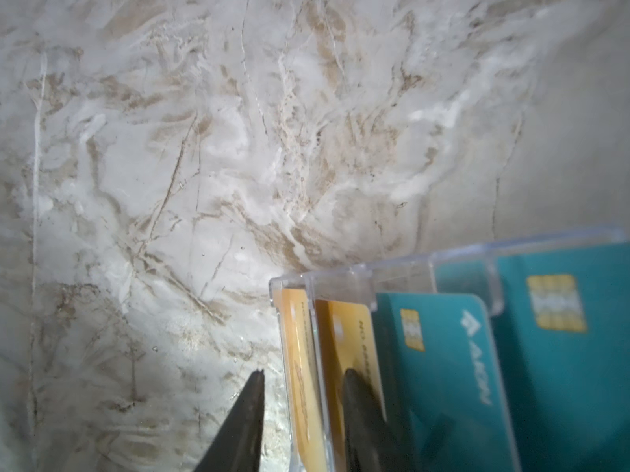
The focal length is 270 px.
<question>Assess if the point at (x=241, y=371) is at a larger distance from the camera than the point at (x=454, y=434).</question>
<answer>Yes</answer>
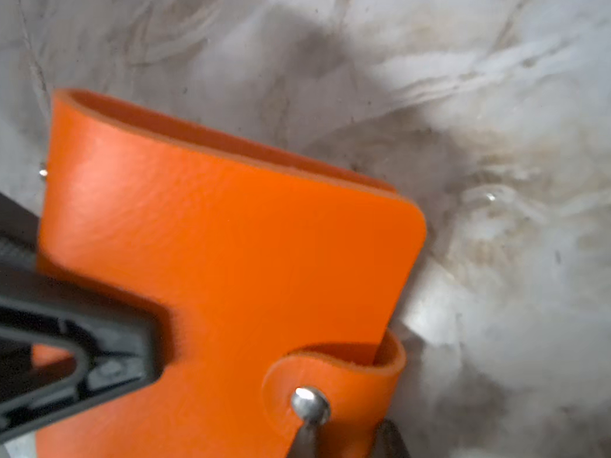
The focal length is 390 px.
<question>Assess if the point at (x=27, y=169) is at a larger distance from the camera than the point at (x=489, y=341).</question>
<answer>Yes</answer>
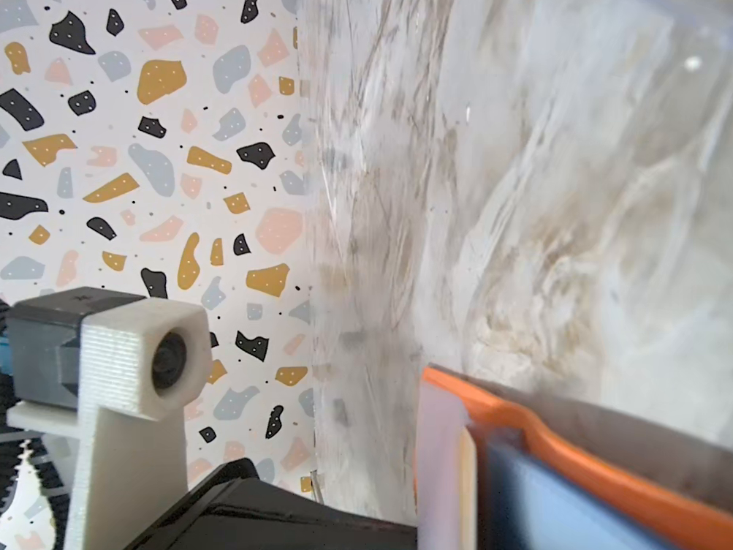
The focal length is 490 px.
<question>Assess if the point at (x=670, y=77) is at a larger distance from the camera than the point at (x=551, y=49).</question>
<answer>No</answer>
